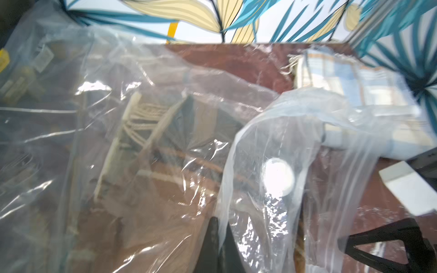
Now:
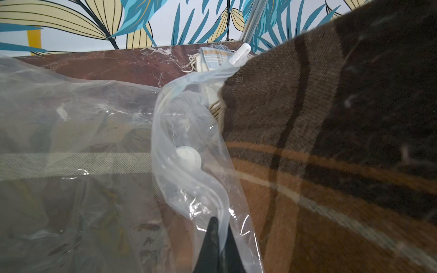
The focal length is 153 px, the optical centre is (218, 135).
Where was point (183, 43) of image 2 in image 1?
[281, 41]
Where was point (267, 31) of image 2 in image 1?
[389, 35]
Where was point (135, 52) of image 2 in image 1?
[239, 48]
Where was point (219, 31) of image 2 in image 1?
[324, 30]
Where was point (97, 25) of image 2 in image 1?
[216, 20]
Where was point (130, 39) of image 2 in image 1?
[237, 34]
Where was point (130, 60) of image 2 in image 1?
[235, 55]
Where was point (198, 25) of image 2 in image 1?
[304, 22]
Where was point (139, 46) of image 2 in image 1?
[242, 41]
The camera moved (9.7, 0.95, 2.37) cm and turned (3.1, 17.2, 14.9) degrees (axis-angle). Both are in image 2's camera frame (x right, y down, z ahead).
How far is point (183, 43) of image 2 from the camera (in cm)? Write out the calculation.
Match in image 1: (281, 41)
Lens distortion: small, but non-square pixels can throw off triangulation
Estimated depth ≈ 54.8 cm
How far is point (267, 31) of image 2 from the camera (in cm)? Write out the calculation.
Match in image 1: (389, 35)
Lens distortion: small, but non-square pixels can throw off triangulation
Estimated depth ≈ 64.6 cm
